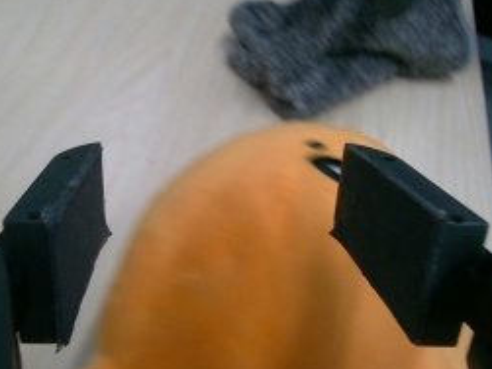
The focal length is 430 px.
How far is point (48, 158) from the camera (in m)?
0.274
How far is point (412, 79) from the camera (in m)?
0.322
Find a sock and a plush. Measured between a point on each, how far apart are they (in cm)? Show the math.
Sock: pixel (312, 53), depth ≈ 29.3 cm
Plush: pixel (191, 328), depth ≈ 11.8 cm
Gap in the image plane ≈ 14.3 cm
Depth gap = 29.3 - 11.8 = 17.5 cm
Total distance = √(gap in the image plane² + depth gap²) = √(14.3² + 17.5²) = 22.6 cm
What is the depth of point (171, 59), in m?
0.339
